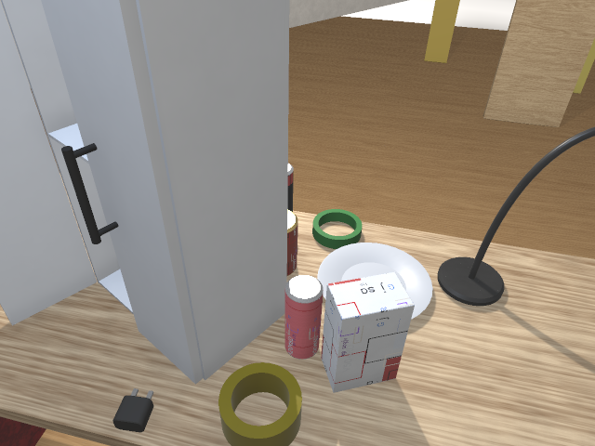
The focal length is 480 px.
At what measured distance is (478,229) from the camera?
7.033ft

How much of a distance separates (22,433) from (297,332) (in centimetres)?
103.8

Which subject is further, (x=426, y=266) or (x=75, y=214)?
(x=426, y=266)

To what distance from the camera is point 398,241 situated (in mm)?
944

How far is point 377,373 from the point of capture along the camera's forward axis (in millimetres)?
676

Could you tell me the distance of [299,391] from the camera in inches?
24.67

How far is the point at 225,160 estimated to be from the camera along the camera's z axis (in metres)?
0.522

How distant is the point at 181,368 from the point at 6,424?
0.834 metres

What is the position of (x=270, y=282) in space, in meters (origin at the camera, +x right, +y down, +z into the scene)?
(-0.041, 0.090, 0.711)

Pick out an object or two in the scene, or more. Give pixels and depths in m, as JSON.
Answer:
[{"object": "box", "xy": [364, 330], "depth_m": 0.604}, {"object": "plug", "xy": [134, 412], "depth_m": 0.623}]

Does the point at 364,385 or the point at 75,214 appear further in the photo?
the point at 75,214

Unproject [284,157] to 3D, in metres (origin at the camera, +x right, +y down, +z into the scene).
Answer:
(-0.017, -0.083, 0.602)

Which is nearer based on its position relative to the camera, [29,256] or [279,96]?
[279,96]

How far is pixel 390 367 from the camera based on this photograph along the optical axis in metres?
0.675

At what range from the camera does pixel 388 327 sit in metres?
0.613

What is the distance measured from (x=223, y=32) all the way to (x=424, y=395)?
546 millimetres

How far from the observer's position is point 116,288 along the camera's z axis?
2.696 feet

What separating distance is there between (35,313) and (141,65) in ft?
1.827
